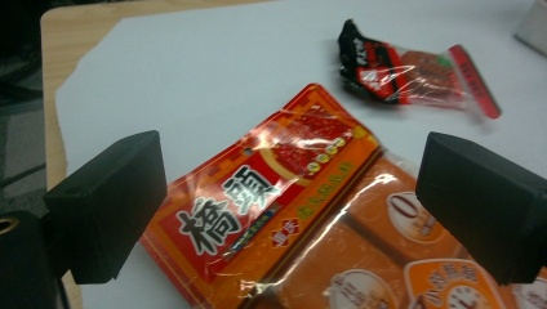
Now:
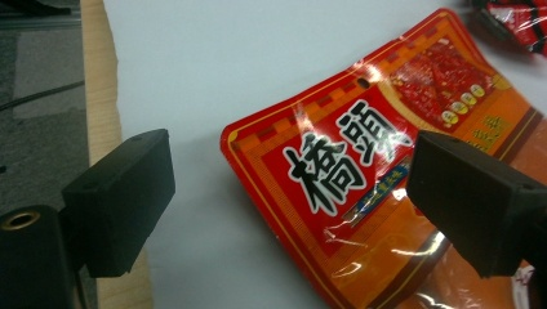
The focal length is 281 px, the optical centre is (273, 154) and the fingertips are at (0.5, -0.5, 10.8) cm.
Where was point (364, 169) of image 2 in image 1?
[240, 218]
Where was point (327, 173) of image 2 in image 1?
[211, 224]
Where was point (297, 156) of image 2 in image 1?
[188, 216]
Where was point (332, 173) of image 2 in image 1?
[215, 224]
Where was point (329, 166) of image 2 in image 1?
[213, 219]
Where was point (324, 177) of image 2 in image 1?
[209, 227]
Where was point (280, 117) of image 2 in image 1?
[176, 190]
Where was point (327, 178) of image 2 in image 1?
[211, 228]
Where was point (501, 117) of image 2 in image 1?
[350, 162]
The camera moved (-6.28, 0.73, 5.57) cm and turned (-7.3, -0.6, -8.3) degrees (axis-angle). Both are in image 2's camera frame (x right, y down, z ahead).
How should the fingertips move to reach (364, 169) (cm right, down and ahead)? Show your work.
Same point in image 1: (240, 218)
Lens distortion: small
Corrected for the turn = (240, 218) rotated by (7.3, 0.6, 8.3) degrees = (237, 176)
Disparity in x = 237 − 364 = -127 px
Pixels from centre = 237 − 273 = -36 px
Depth = (focal length × move right − pixels from centre × move ahead) ÷ disparity = (281 × (-6.28) − (-36) × 5.57) ÷ (-127) = (-1764.68 − (-200.52)) ÷ (-127) = -1564.16 ÷ (-127) = 12.3 cm
Right of the camera = (x − centre x) × depth ÷ focal length = (364 − 273) × 12.3 ÷ 281 = 4.0 cm
Down from the camera = (y − centre y) × depth ÷ focal length = (169 − 154) × 12.3 ÷ 281 = 0.7 cm
Offset = (right, down, depth) − fingertips = (4.0, 0.7, 12.3) − (0.5, -0.5, 10.8) = (3.5, 1.2, 1.5) cm
Between the fingers? maybe
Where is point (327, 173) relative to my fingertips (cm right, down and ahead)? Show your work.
Same point in image 1: (211, 224)
Lens distortion: small
Corrected for the turn = (211, 224) rotated by (7.3, 0.6, 8.3) degrees = (209, 178)
Disparity in x = 209 − 327 = -118 px
Pixels from centre = 209 − 273 = -64 px
Depth = (focal length × move right − pixels from centre × move ahead) ÷ disparity = (281 × (-6.28) − (-64) × 5.57) ÷ (-118) = (-1764.68 − (-356.48)) ÷ (-118) = -1408.2 ÷ (-118) = 11.9 cm
Right of the camera = (x − centre x) × depth ÷ focal length = (327 − 273) × 11.9 ÷ 281 = 2.3 cm
Down from the camera = (y − centre y) × depth ÷ focal length = (173 − 154) × 11.9 ÷ 281 = 0.8 cm
Offset = (right, down, depth) − fingertips = (2.3, 0.8, 11.9) − (0.5, -0.5, 10.8) = (1.8, 1.3, 1.1) cm
Between the fingers? maybe
